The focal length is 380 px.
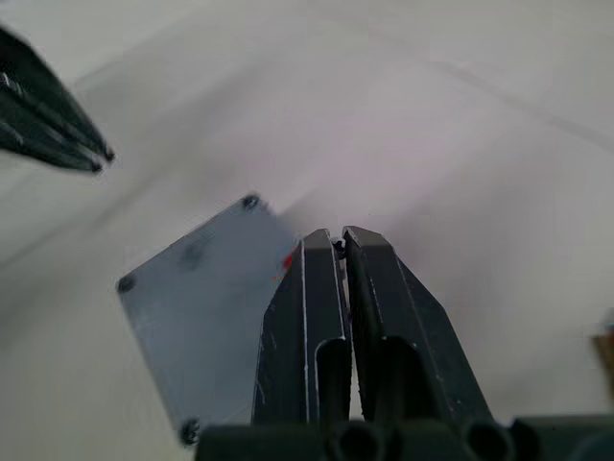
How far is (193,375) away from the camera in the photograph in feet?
0.38

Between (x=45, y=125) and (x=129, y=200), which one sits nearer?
(x=45, y=125)

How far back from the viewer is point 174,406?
117 mm

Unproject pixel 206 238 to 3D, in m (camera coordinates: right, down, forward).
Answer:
(-0.041, 0.003, 0.151)

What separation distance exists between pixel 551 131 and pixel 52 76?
245 millimetres

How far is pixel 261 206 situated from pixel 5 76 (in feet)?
0.31

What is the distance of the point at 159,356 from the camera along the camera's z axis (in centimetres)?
12.4

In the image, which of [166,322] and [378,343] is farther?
[166,322]

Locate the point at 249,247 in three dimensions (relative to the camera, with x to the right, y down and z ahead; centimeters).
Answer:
(-2.3, 0.6, 14.4)

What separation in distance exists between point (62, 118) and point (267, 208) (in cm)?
7.9

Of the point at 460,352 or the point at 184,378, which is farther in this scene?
the point at 184,378

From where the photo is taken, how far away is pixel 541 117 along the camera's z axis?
0.22m

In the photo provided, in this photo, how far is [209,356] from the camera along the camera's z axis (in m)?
0.12

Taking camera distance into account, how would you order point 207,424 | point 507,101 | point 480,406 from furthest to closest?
point 507,101 > point 207,424 > point 480,406

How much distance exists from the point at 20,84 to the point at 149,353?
97 mm

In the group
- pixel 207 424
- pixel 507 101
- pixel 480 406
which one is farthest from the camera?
pixel 507 101

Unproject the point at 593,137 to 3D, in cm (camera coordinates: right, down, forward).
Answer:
(15.9, -5.2, 20.7)

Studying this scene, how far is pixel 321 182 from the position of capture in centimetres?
22.7

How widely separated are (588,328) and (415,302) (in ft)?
0.43

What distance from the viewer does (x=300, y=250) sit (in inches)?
3.16

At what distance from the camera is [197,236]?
154 mm

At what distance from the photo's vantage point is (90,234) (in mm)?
242

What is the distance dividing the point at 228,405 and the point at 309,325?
0.07 m
